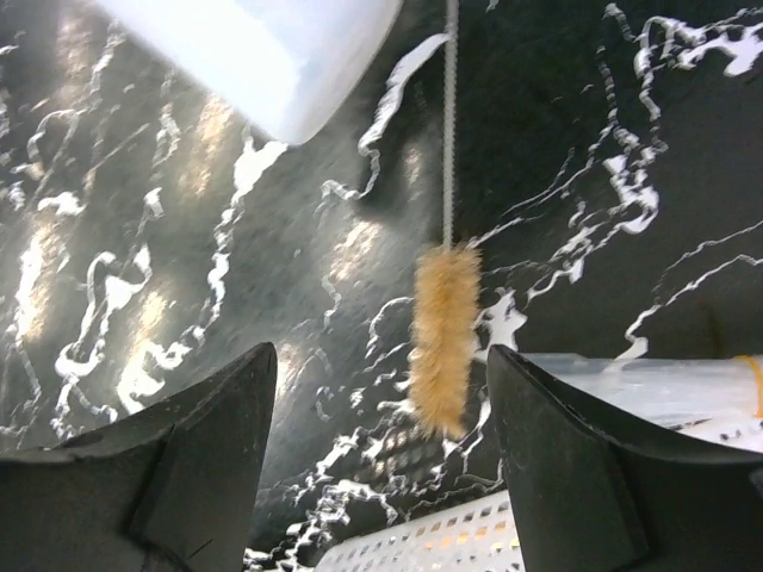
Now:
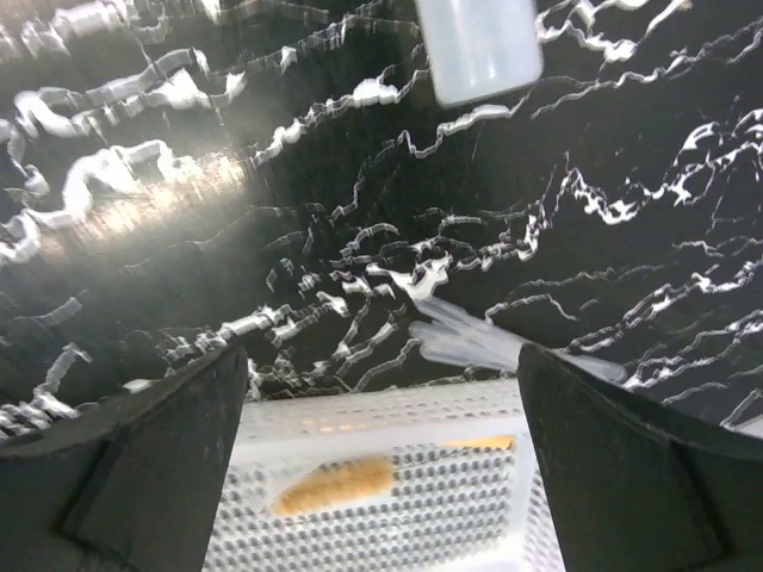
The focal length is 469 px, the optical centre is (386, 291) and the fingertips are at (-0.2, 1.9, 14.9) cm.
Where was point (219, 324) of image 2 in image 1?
[315, 465]
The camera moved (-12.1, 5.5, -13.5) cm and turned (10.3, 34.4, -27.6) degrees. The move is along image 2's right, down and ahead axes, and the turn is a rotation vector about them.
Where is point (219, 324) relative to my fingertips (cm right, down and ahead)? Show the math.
Match in image 1: (315, 465)
Lens distortion: small
Without the rotation = (315, 465) rotated by (-10.3, -34.4, 27.6) degrees = (-236, 497)
Shift in x = -236 - 219 = -455 px
Pixels from centre = -236 - 386 = -622 px
Depth = (focal length * move right - pixels from centre * move ahead) / shift = (469 * (-12.1) - (-622) * (-13.5)) / (-455) = (-5674.9 - 8397) / (-455) = -14071.9 / (-455) = 30.9 cm
Right of the camera = (x - centre x) * depth / focal length = (219 - 386) * 30.9 / 469 = -11.0 cm
Down from the camera = (y - centre y) * depth / focal length = (324 - 291) * 30.9 / 469 = 2.2 cm
Offset = (right, down, depth) - fingertips = (-11.0, 2.2, 30.9) - (-0.2, 1.9, 14.9) = (-10.8, 0.3, 16.0) cm
Would closing now pinch that exact spot? no
